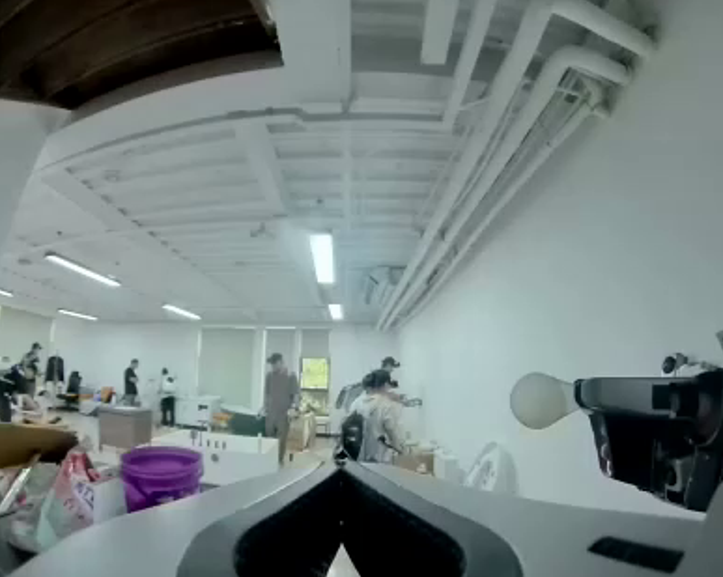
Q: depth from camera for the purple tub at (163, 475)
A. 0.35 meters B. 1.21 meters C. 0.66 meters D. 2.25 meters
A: A
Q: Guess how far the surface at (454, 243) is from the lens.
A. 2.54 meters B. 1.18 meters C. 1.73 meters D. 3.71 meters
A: A
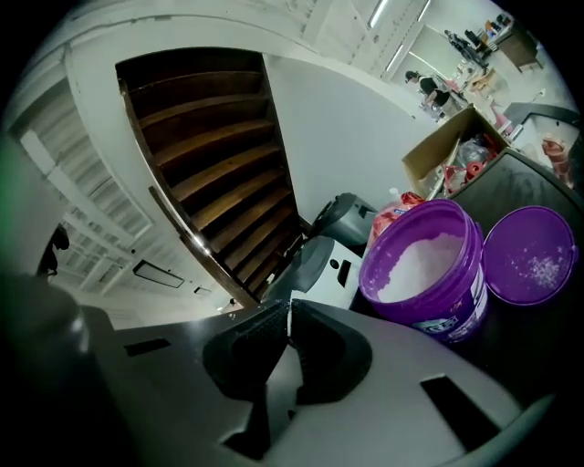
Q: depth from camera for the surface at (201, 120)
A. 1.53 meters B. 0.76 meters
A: B
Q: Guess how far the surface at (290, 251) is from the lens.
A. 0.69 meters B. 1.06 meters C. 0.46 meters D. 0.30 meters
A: A
